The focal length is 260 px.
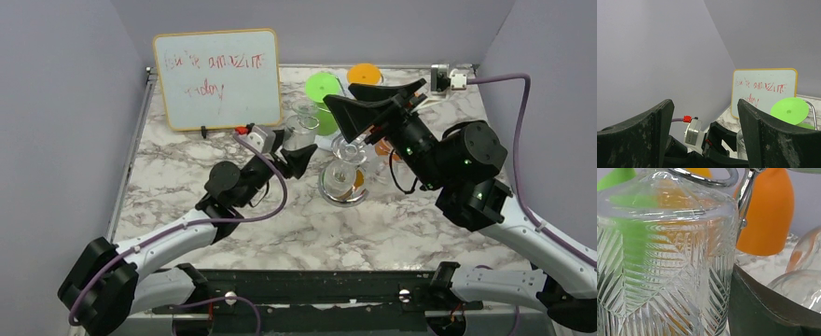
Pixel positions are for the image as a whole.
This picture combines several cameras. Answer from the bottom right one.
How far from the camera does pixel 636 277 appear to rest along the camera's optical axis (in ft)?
0.308

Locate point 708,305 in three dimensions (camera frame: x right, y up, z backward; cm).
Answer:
(-0.1, -2.2, -10.9)

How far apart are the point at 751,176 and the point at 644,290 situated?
0.137m

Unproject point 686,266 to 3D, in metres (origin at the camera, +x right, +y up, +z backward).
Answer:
(-0.009, -0.005, -0.096)

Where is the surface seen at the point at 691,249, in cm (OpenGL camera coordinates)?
(-0.7, 0.1, -9.5)

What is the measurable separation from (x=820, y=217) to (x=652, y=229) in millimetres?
717

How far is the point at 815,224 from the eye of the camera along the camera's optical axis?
742 mm

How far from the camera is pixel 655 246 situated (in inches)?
3.54

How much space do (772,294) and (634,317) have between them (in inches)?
2.11

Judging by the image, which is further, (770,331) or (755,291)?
(755,291)

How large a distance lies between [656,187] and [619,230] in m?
0.023

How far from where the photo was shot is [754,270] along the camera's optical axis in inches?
23.17

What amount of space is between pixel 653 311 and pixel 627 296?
0.46 inches

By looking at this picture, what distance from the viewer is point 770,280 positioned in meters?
0.575

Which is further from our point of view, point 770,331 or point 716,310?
point 716,310

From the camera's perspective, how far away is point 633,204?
0.091 m

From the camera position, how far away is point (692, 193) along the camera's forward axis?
0.100 m

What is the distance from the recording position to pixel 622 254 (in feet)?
0.298

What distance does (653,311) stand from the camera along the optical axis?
10.0cm

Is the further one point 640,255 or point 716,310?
point 716,310
